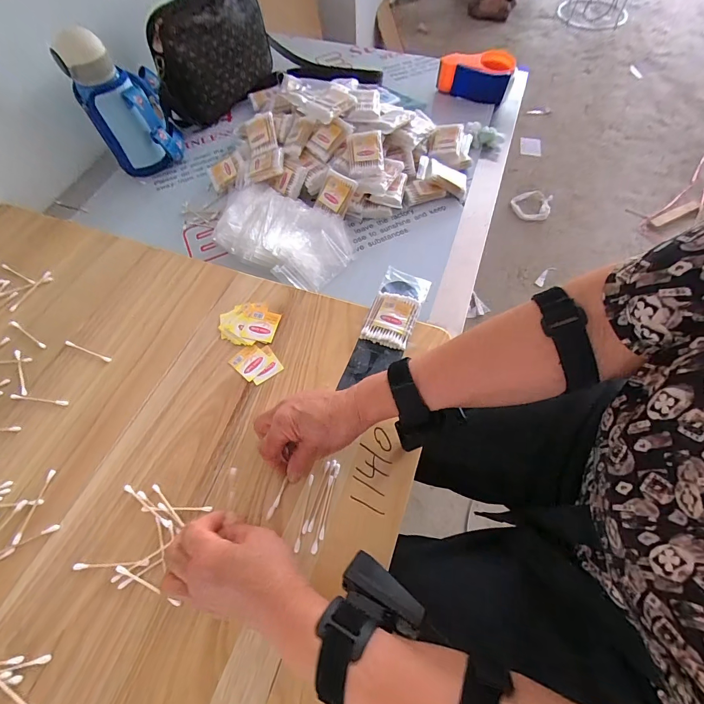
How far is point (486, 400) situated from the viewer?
302 millimetres

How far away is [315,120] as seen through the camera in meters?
0.606

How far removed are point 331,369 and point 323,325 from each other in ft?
0.229

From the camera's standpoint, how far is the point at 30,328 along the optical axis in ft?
1.551

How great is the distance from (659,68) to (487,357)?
7.786ft

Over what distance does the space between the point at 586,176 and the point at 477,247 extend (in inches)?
46.37

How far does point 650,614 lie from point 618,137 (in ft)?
6.211

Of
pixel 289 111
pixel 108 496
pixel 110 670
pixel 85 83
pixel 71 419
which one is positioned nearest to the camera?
pixel 110 670

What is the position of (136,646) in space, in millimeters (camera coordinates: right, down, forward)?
(-192, 262, 315)

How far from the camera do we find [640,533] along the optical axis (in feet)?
0.672

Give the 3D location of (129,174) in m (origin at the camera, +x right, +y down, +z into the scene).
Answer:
(-0.437, -0.349, 0.694)

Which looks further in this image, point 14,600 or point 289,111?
point 289,111

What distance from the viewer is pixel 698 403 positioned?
0.181 meters

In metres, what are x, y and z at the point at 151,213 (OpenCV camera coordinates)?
(-0.391, -0.270, 0.689)

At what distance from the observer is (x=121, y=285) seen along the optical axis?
0.504 metres

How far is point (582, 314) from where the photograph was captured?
250 millimetres

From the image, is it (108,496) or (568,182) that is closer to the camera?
(108,496)

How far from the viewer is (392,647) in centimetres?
23.4

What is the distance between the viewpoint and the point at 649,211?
1.243m

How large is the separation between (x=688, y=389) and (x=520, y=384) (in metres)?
0.102

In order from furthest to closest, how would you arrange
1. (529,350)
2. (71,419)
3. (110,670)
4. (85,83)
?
1. (85,83)
2. (71,419)
3. (110,670)
4. (529,350)

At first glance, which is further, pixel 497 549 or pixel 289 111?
pixel 289 111
